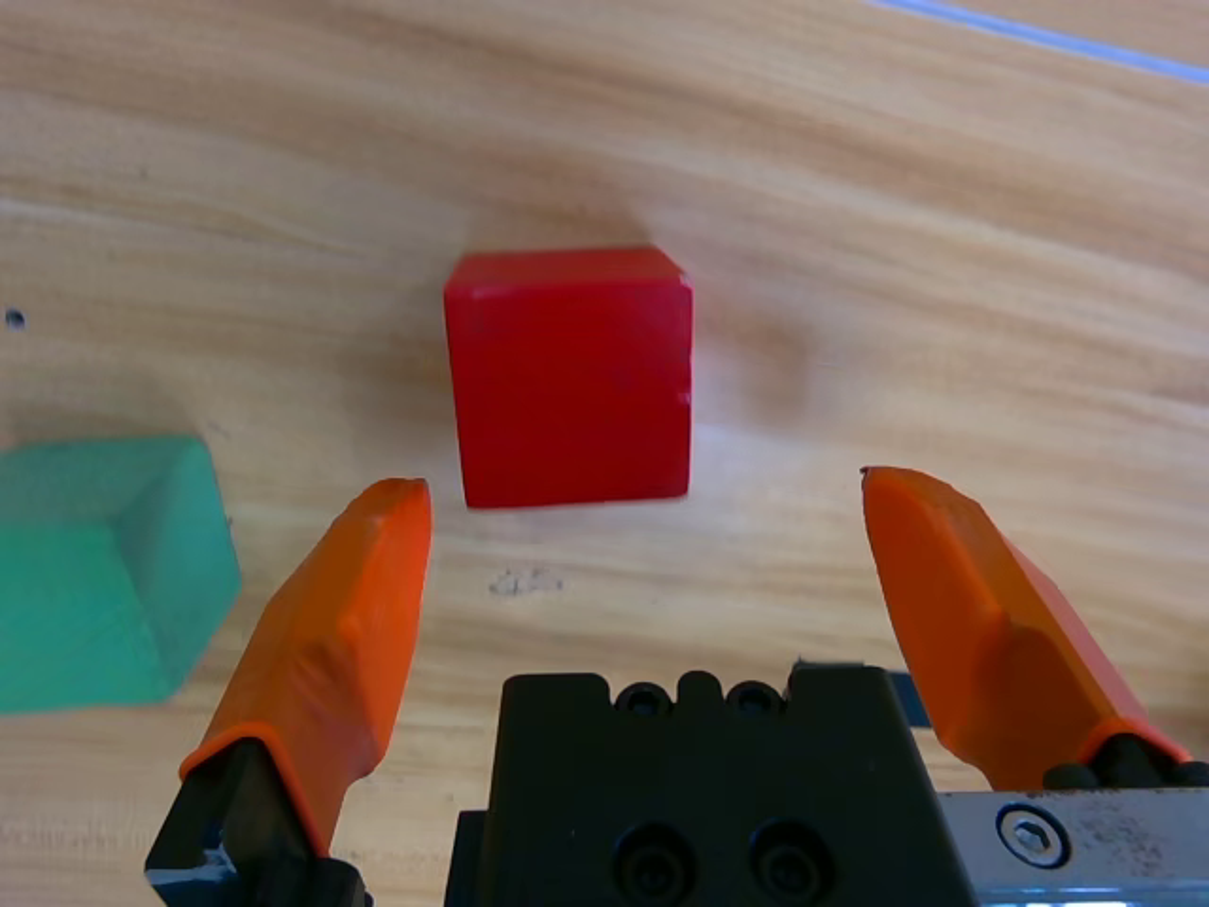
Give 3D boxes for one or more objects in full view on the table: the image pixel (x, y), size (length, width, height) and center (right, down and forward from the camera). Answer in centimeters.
- red cube: [571, 371], [4.0, 3.9, 4.1], [-0.7, -1.8, 14.2] cm

